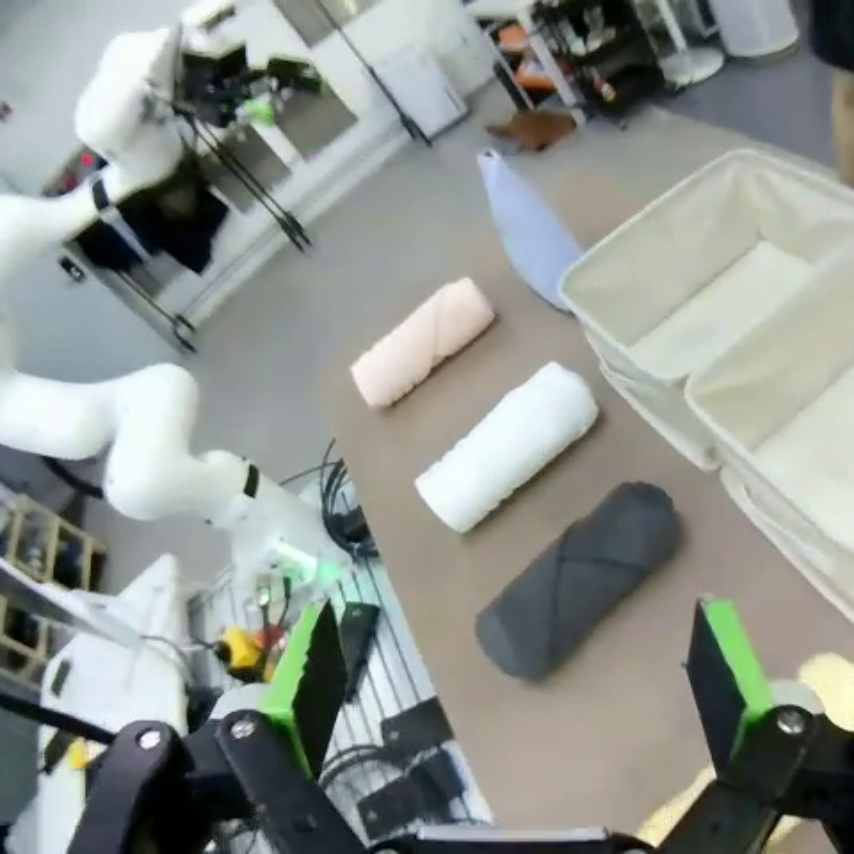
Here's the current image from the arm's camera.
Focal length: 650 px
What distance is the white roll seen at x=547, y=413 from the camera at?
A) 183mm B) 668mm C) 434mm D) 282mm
B
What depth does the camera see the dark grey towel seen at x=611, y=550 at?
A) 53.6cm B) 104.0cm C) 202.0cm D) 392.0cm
A
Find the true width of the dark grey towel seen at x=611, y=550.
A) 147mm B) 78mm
B
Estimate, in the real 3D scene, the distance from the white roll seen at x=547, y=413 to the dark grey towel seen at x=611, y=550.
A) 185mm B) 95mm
A
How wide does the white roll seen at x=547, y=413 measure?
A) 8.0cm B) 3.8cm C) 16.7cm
A
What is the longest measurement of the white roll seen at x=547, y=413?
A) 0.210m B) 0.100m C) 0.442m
A
